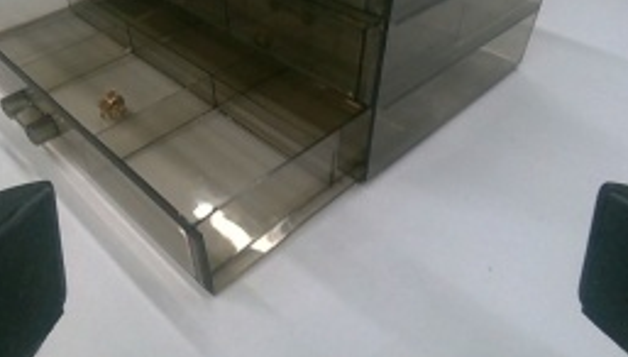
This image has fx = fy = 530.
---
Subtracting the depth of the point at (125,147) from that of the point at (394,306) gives -47 mm.
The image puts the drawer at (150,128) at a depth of 233 mm.
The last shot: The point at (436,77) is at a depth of 218 mm.
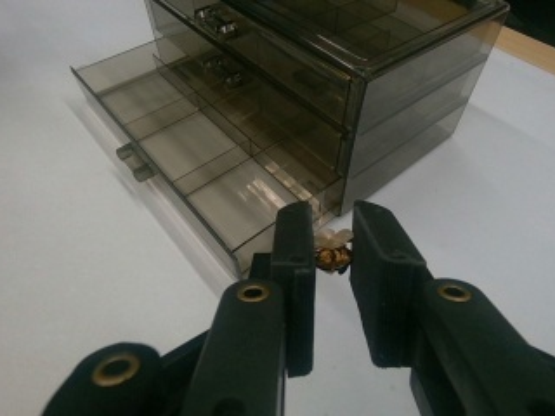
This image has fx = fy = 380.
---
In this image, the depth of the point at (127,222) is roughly 248 mm.
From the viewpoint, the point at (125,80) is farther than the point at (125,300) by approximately 121 mm.
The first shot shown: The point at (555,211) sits 215 mm from the camera.
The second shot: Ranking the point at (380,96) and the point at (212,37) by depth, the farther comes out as the point at (212,37).
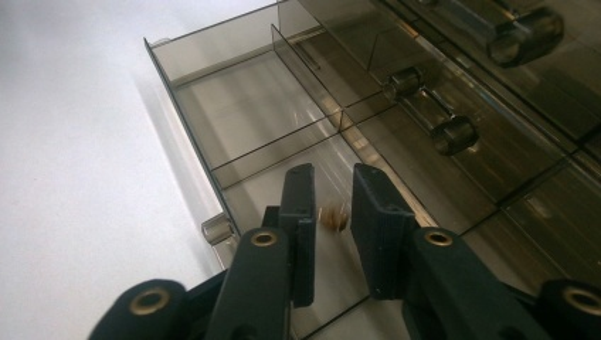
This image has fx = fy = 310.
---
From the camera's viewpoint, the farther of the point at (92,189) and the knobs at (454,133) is the point at (92,189).
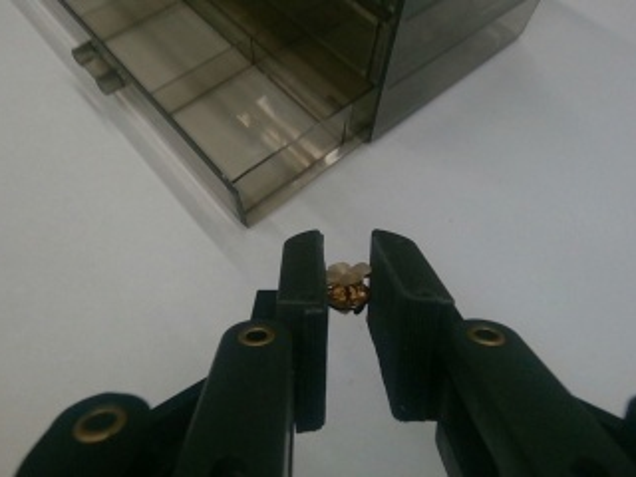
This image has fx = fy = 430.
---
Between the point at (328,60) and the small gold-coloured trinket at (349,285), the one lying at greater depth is the point at (328,60).
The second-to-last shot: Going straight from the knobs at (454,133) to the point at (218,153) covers 105 mm.
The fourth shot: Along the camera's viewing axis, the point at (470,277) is 194 mm out.
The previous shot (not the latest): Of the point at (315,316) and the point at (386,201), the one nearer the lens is the point at (386,201).
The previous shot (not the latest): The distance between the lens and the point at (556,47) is 66 mm.
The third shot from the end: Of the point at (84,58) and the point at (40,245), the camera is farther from the point at (84,58).
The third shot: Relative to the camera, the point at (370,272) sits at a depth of 77 mm.
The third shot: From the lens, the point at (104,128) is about 161 mm away.
